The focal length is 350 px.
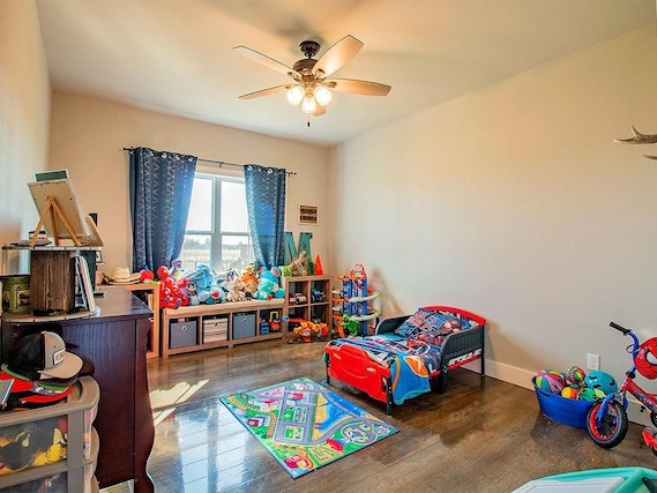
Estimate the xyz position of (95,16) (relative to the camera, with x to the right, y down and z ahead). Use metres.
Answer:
(-1.54, -1.52, 2.26)

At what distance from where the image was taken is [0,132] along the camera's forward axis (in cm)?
139

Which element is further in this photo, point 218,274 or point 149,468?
point 218,274

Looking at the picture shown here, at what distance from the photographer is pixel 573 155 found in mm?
2795

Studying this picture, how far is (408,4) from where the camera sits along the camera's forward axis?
7.12ft

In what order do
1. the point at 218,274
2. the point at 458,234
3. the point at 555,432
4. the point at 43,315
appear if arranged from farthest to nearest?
the point at 218,274 → the point at 458,234 → the point at 555,432 → the point at 43,315

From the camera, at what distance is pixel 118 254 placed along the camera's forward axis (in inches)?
147

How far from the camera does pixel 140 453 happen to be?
144 cm

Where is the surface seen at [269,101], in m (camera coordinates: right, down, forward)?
(-0.61, -1.49, 3.56)

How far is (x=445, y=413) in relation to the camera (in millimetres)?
2571

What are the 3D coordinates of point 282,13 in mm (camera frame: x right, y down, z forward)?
(-300, -1496, 2237)

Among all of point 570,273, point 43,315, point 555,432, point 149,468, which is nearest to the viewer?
point 43,315

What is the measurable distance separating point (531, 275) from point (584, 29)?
5.99 feet

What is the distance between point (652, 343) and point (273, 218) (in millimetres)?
3843

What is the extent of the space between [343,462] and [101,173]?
362cm

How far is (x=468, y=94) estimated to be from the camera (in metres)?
3.46

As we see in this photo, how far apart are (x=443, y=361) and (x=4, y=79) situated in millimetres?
3183

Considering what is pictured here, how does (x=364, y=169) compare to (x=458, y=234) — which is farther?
(x=364, y=169)

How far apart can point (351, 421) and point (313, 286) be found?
9.13ft

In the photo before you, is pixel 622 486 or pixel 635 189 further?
pixel 635 189

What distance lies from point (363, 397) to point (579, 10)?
3.04m

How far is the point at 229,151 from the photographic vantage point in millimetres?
4449

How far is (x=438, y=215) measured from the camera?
3.75 m
